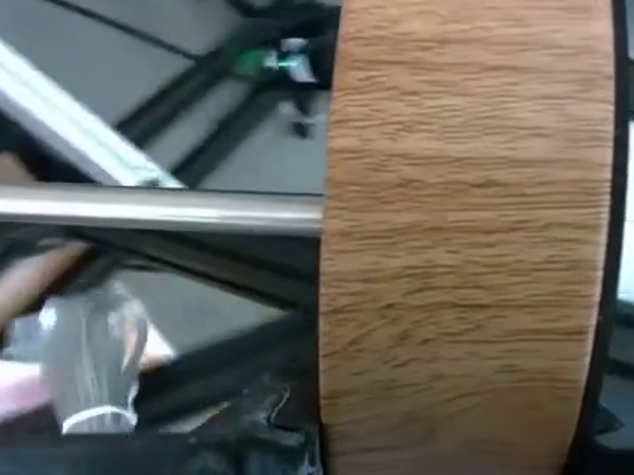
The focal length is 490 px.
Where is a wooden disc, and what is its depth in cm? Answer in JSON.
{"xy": [472, 149], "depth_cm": 5.8}
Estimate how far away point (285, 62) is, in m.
0.423
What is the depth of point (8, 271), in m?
0.268
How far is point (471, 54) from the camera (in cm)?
6.0
